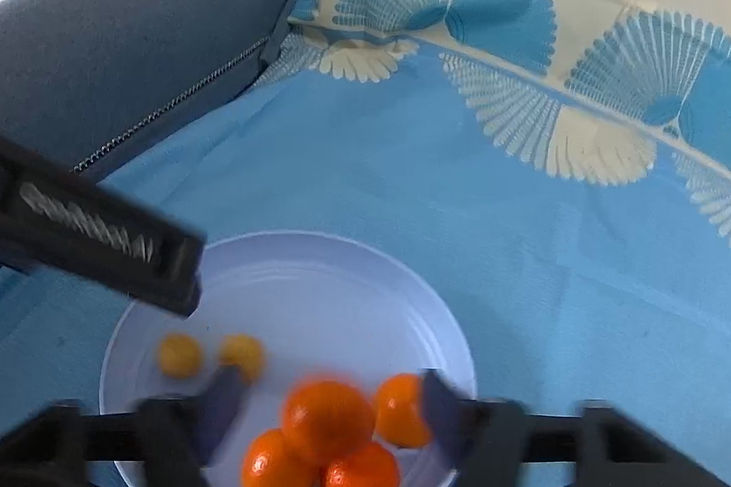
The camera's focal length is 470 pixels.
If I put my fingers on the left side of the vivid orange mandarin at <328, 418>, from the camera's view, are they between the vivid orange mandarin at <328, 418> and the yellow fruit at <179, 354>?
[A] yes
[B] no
A
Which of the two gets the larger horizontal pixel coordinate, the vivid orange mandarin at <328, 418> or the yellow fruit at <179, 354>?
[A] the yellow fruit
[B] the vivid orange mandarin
B
